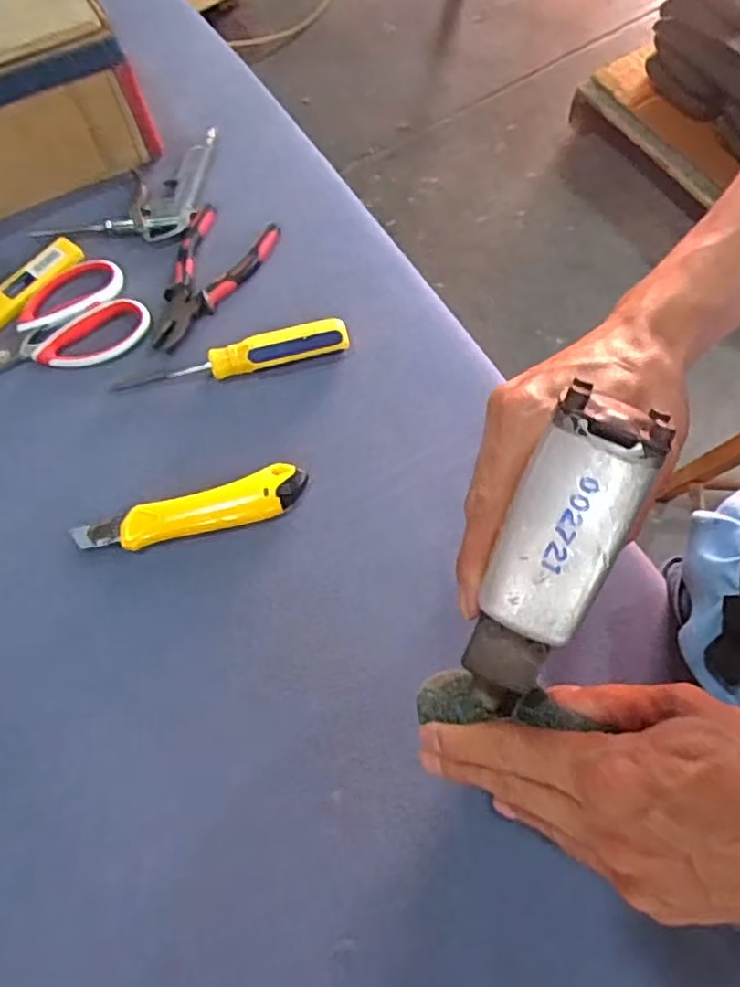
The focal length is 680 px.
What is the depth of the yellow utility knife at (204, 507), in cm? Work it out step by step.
Edges: (79, 549), (307, 482)
True span across the view: about 17.8 cm
Span in pixels = sqrt((307 - 79)^2 + (549 - 482)^2) = 238 px
Distance = focal length * true span / span in pixels = 680 * 17.8 / 238 = 50.9 cm
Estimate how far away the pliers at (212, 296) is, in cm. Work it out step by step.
Edges: (152, 344), (277, 225)
True span across the view: about 15.0 cm
Span in pixels = sqrt((277 - 152)^2 + (344 - 225)^2) = 173 px
Distance = focal length * true span / span in pixels = 680 * 15.0 / 173 = 59.0 cm
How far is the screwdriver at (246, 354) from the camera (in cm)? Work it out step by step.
Edges: (112, 388), (348, 332)
True span across the view: about 19.8 cm
Span in pixels = sqrt((348 - 112)^2 + (388 - 332)^2) = 243 px
Distance = focal length * true span / span in pixels = 680 * 19.8 / 243 = 55.4 cm
